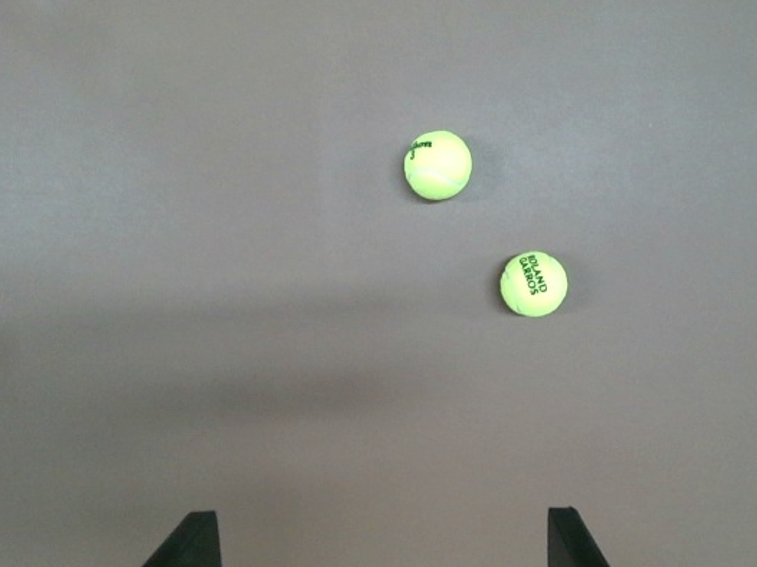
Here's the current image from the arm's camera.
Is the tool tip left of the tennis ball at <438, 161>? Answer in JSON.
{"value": true}

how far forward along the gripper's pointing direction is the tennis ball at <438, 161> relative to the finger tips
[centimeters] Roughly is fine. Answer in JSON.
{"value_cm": 39}

